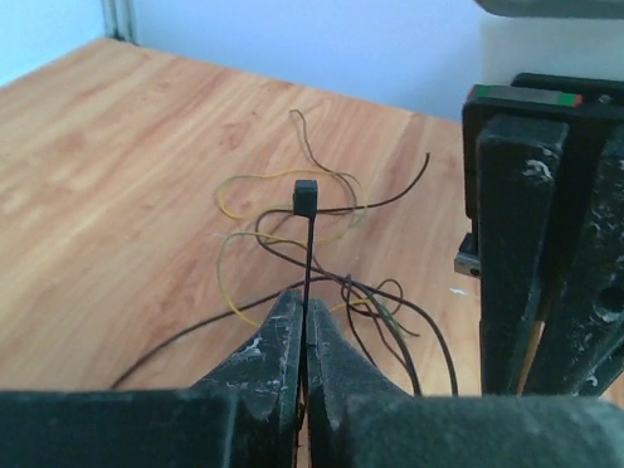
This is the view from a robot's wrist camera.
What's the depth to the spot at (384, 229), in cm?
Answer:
43 centimeters
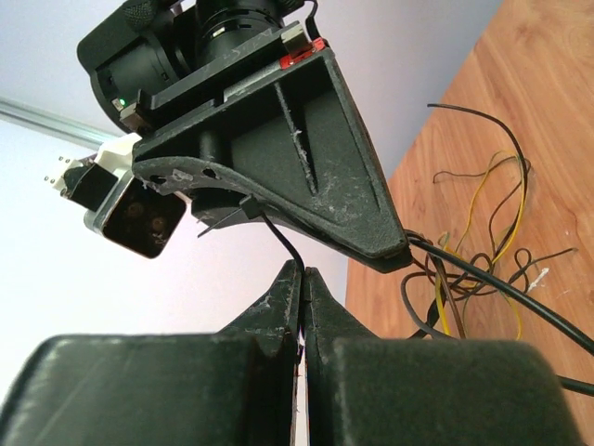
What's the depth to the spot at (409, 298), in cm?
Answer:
45 centimeters
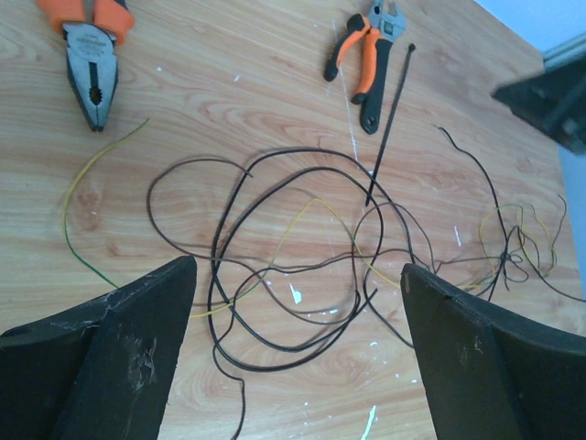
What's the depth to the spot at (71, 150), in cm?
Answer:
23 centimeters
